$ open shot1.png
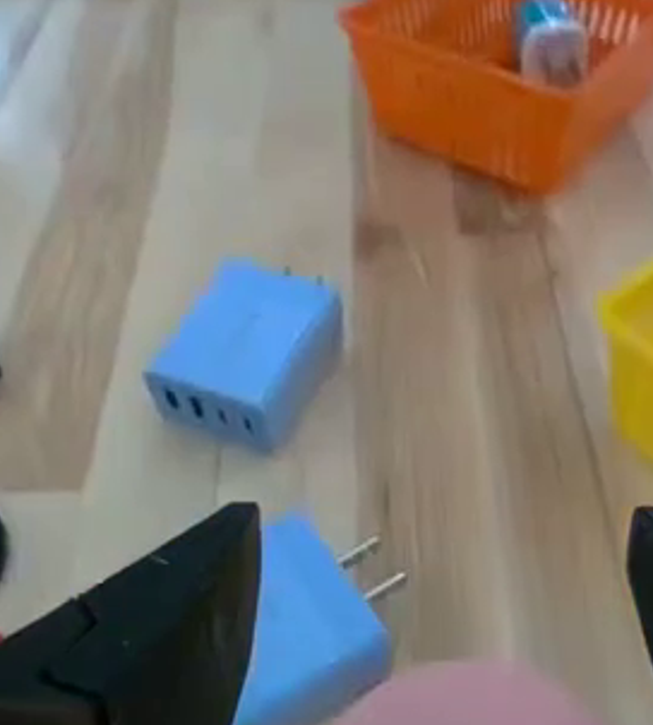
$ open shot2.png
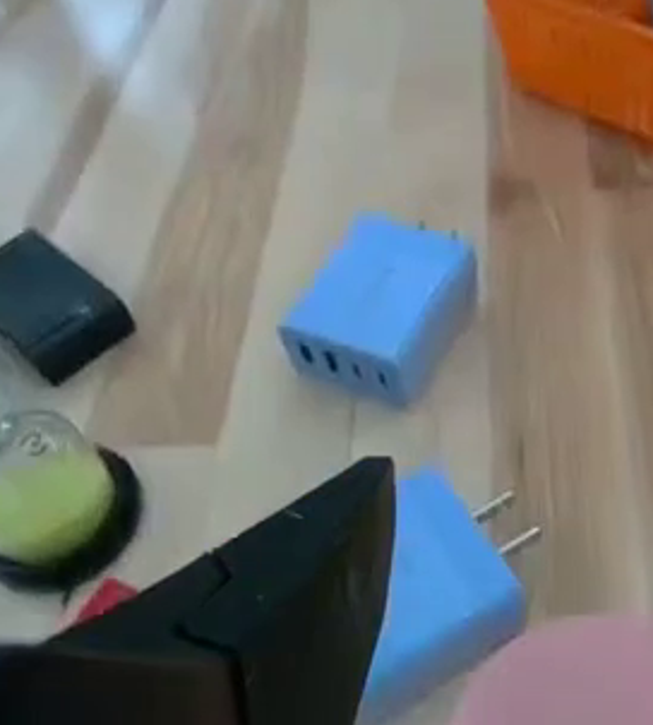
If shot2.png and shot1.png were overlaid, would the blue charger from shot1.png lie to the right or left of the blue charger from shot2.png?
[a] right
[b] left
[b] left
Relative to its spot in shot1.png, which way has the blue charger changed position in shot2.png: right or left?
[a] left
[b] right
[b] right
